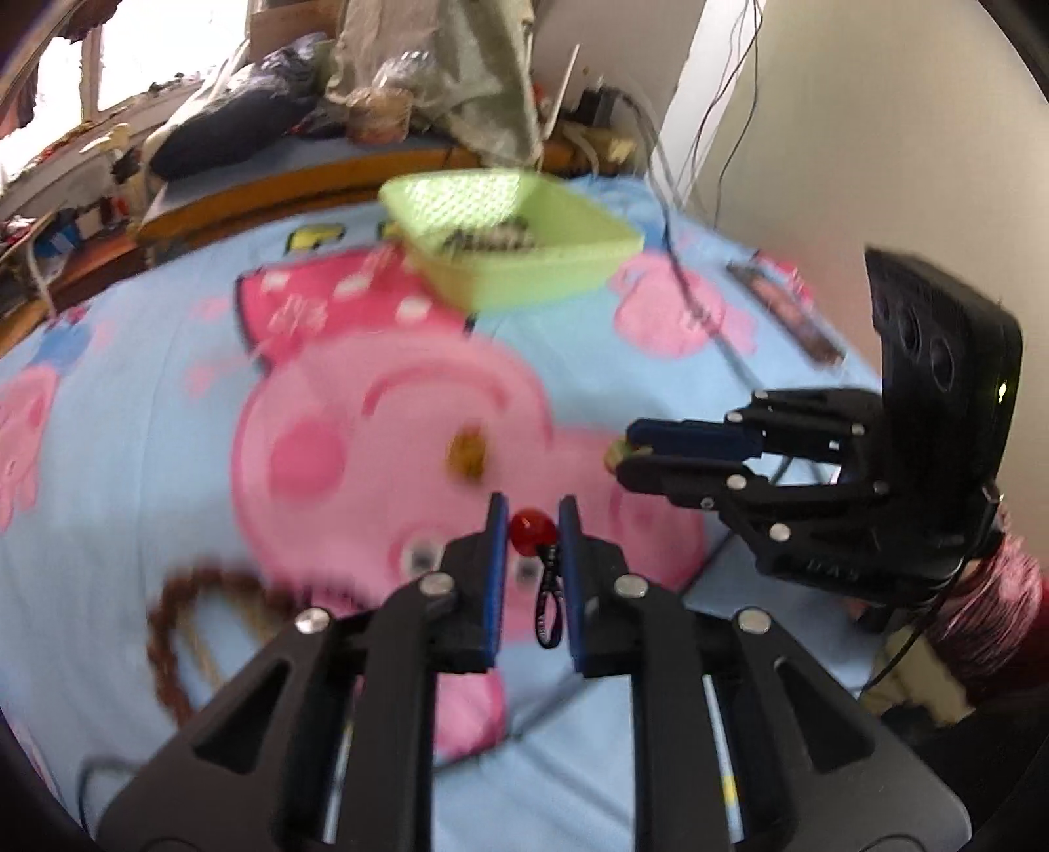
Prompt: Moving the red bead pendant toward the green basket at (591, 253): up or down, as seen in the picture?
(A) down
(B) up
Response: B

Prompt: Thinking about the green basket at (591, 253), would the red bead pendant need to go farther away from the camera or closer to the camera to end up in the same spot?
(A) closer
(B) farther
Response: B

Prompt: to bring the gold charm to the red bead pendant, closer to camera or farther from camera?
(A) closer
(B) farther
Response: A

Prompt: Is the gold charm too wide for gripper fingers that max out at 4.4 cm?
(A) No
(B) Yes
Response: A

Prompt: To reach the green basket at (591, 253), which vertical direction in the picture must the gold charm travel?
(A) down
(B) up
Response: B

